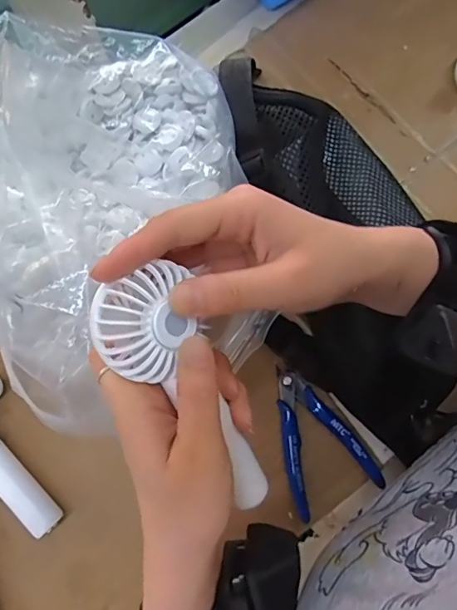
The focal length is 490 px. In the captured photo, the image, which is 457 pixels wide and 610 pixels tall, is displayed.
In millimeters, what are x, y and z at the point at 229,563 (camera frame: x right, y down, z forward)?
(1, 142, 267)

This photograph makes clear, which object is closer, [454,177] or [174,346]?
[174,346]

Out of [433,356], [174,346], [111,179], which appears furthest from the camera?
[111,179]

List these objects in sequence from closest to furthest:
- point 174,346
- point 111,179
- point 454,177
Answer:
point 174,346 < point 111,179 < point 454,177

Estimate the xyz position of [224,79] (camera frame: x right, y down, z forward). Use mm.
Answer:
(-3, -163, 351)

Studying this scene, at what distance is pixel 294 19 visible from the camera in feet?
1.492

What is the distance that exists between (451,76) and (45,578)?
0.542 meters

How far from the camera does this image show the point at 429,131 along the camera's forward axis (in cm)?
43.6

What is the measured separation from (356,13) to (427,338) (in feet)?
1.100

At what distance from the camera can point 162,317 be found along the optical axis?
0.215 metres

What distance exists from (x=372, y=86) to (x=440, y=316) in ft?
0.893

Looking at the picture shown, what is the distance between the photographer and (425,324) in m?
0.262

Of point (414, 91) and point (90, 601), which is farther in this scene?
point (414, 91)

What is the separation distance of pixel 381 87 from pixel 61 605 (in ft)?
1.647

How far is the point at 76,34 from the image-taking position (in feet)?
1.030

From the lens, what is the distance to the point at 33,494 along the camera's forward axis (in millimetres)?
366

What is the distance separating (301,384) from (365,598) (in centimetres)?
17.6

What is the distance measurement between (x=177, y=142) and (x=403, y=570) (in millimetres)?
288

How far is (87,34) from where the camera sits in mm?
315

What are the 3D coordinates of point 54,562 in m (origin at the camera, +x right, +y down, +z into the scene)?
(-0.132, 0.195, 0.369)

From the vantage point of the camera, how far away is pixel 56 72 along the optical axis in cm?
31.8

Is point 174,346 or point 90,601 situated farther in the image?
point 90,601

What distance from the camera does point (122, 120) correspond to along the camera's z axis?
35.0 cm
